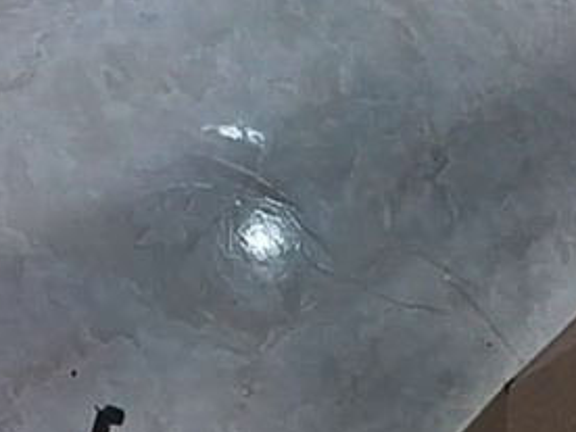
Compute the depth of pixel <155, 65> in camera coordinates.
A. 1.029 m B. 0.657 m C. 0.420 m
C
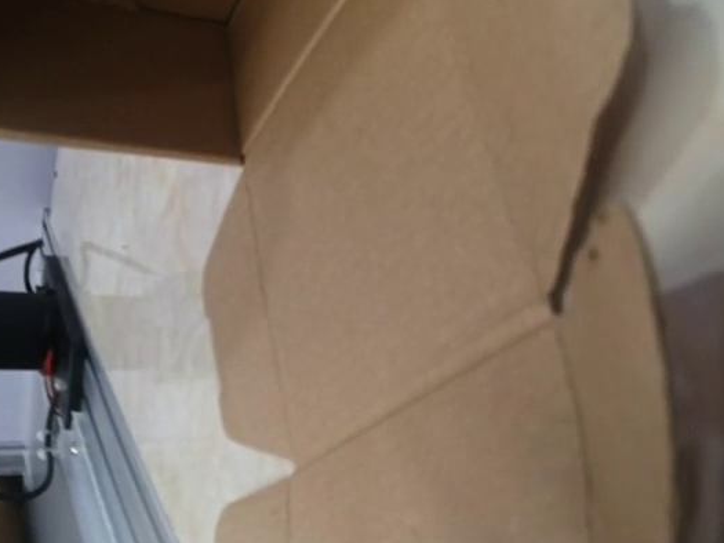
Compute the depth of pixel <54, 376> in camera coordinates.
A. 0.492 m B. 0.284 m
A
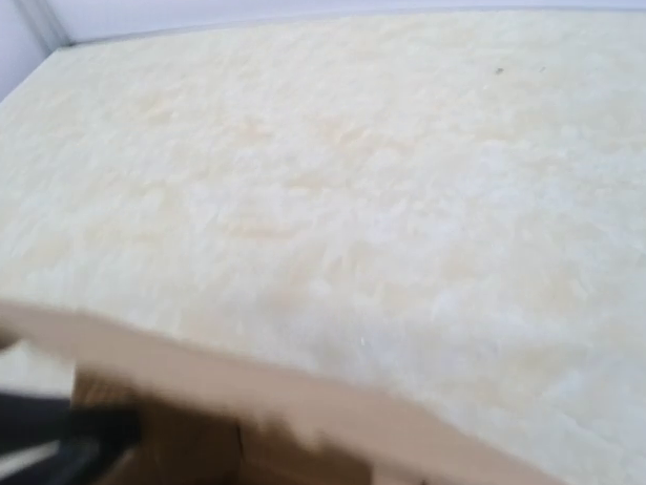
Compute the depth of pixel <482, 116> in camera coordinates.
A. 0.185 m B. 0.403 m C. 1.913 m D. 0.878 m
B
